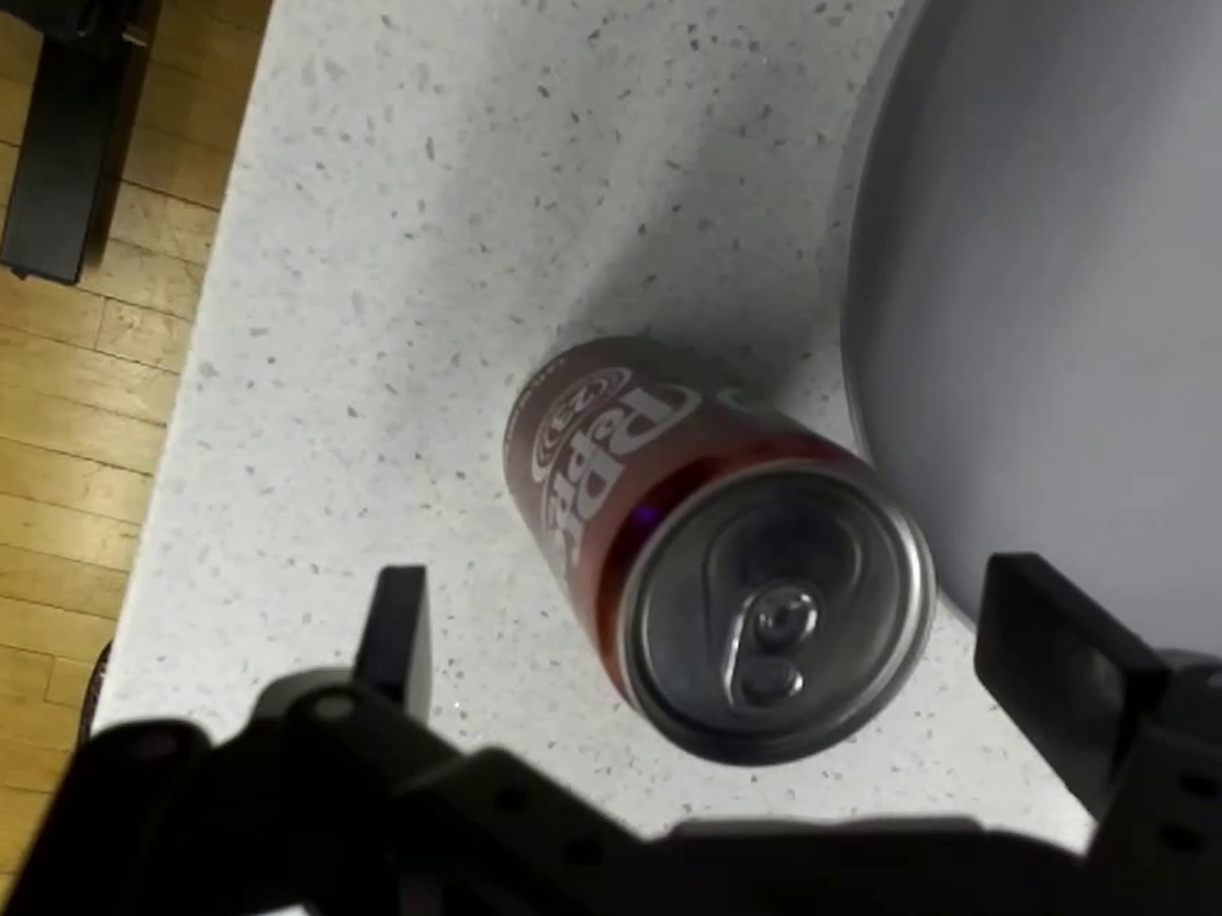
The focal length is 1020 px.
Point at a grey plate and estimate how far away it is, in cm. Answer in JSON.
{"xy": [1124, 281], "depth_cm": 27.0}
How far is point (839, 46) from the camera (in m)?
0.242
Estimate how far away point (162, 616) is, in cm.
25.5
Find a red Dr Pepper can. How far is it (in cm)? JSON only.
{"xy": [737, 554], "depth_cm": 15.9}
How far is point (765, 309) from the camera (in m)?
0.258
